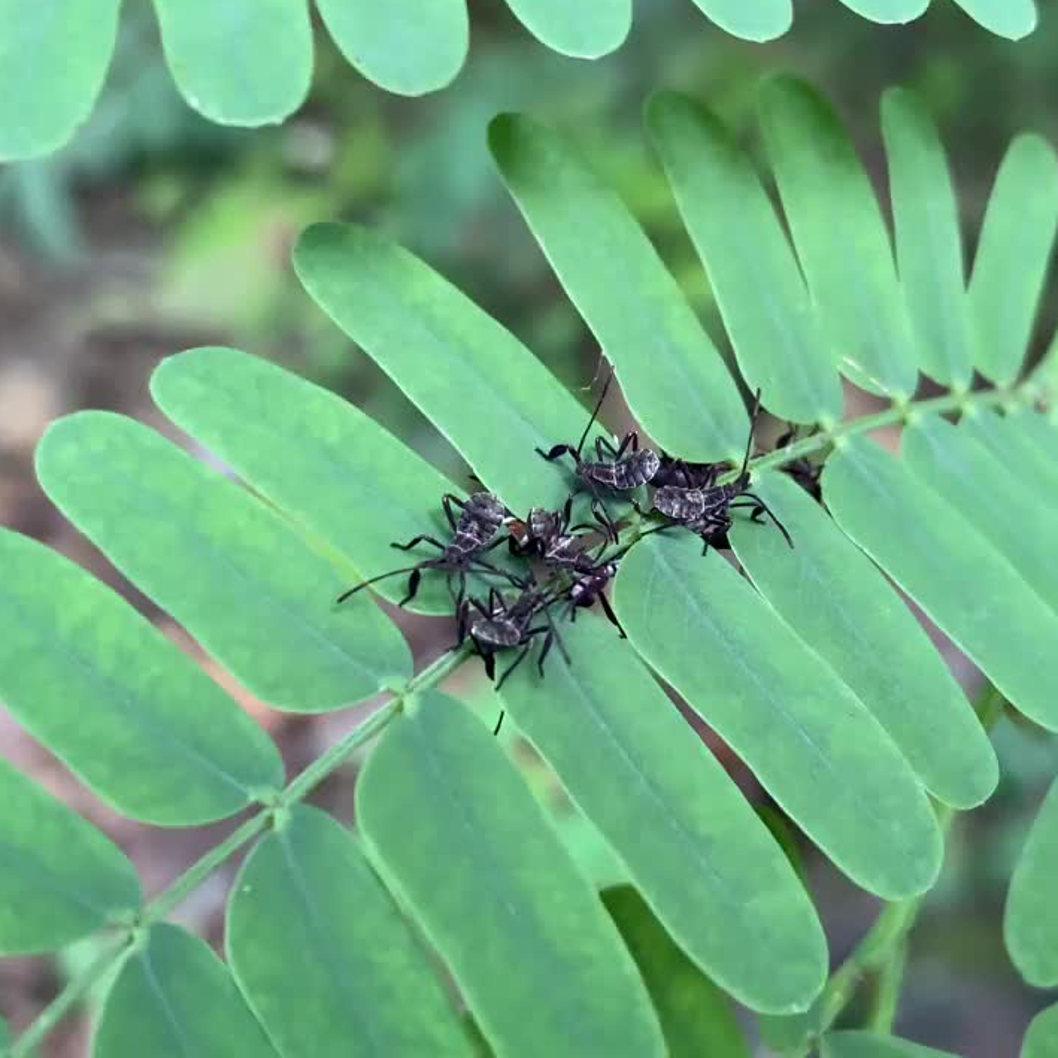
How far back from the lens is the cluster of insect nymphs (m)? 0.104 meters
The green leaflet at x=670, y=815 — real length (m)? 0.026 meters
how long the cluster of insect nymphs in real life
[m] 0.029 meters
